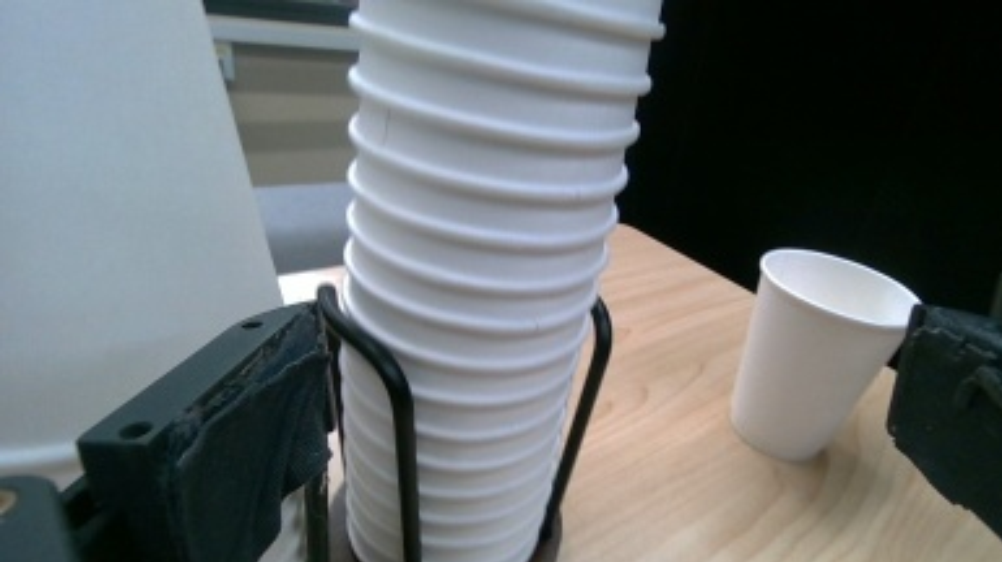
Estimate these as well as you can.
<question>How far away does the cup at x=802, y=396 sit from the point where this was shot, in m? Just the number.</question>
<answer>0.320</answer>
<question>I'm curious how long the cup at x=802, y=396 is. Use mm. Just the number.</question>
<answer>129</answer>
